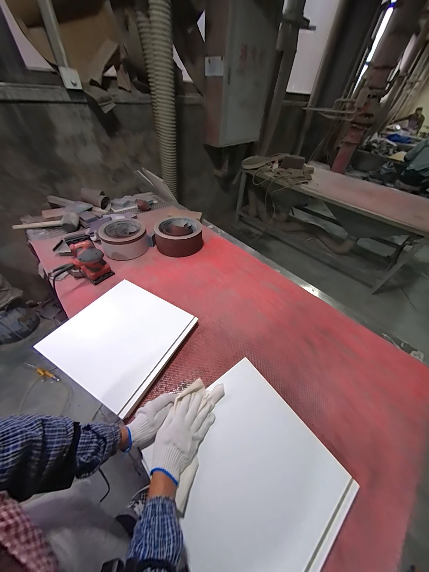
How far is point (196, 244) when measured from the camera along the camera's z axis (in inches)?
41.01

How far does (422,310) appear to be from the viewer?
1727 mm

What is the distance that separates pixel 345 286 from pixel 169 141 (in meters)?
2.225

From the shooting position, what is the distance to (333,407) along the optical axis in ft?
1.904

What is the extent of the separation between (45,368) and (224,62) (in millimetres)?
2828

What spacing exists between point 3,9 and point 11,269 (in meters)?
1.287

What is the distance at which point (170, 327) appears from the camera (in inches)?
27.43

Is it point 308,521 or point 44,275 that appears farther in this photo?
point 44,275

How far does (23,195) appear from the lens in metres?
1.224

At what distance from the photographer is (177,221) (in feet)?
3.526

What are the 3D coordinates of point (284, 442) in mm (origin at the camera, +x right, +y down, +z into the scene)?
(182, 404, 494)

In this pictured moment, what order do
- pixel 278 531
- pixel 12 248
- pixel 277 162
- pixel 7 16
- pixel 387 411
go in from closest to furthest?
pixel 278 531 → pixel 387 411 → pixel 7 16 → pixel 12 248 → pixel 277 162

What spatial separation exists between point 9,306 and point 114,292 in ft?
3.290

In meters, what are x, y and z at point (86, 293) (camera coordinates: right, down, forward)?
(-0.541, 0.033, 0.808)

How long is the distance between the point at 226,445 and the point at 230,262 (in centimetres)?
72.3

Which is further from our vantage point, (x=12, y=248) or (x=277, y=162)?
(x=277, y=162)

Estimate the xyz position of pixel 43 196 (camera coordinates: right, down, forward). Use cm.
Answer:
(-114.6, -60.1, 128.0)

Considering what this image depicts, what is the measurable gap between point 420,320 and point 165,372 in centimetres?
217.6

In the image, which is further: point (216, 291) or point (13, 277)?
point (13, 277)

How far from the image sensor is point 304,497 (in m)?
0.416

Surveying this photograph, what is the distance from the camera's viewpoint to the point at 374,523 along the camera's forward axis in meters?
0.419

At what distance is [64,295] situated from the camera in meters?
0.787

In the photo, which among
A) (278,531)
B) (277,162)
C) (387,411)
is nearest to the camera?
(278,531)
